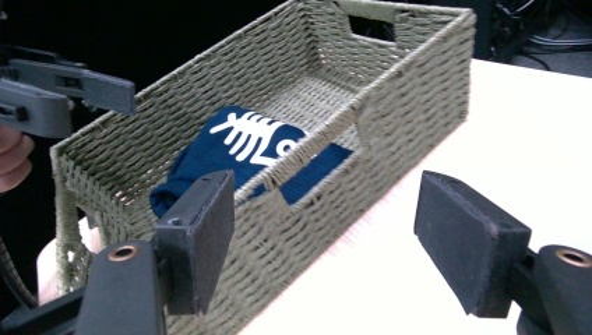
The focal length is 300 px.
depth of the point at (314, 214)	252 millimetres.
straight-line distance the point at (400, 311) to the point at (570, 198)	170 millimetres.
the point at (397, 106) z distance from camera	257 millimetres.
